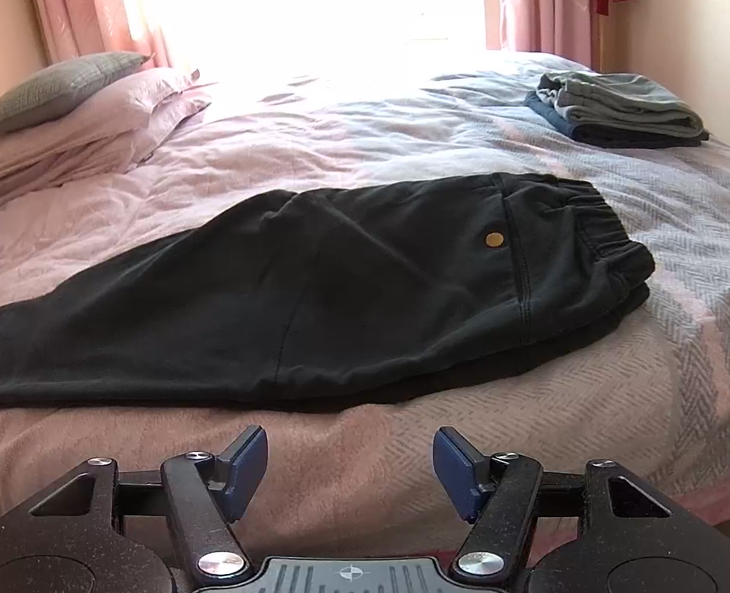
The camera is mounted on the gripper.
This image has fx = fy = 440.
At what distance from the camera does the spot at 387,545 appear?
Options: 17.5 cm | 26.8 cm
26.8 cm

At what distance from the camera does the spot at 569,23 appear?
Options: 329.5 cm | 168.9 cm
168.9 cm

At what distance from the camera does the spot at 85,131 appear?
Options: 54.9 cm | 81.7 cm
81.7 cm

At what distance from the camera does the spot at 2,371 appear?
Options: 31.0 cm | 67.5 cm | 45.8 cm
31.0 cm

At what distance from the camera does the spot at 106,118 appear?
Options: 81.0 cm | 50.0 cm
81.0 cm

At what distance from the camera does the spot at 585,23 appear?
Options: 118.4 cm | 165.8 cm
165.8 cm

